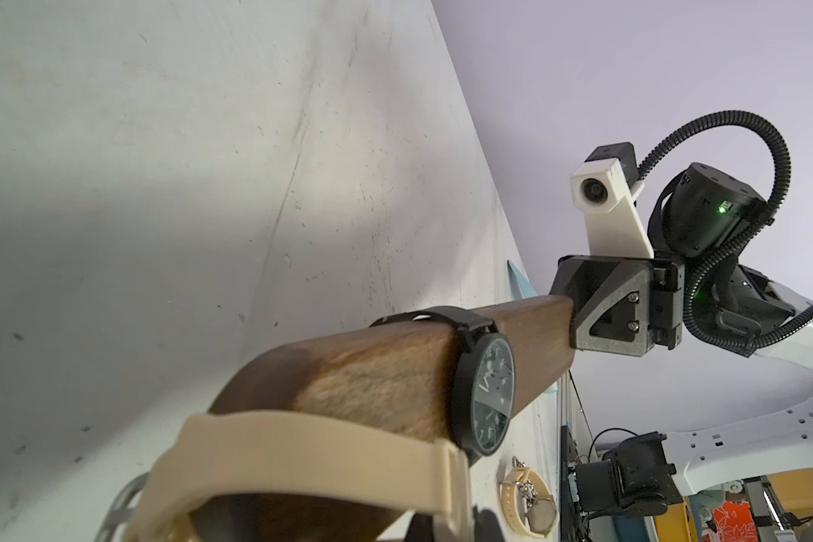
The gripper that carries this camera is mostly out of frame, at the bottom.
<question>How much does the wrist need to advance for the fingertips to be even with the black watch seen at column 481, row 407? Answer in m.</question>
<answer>around 0.048 m</answer>
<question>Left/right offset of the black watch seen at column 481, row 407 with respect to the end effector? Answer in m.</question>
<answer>right: 0.008 m</answer>
